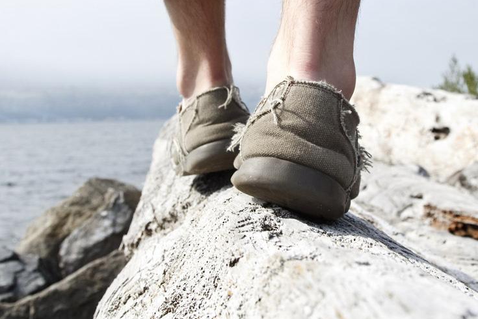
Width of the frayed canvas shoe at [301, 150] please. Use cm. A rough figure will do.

approximately 12 cm

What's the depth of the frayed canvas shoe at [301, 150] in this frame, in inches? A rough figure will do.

approximately 27 in

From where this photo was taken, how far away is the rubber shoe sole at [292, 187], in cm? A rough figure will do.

approximately 68 cm

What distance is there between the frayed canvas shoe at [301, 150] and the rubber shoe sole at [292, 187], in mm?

approximately 35 mm

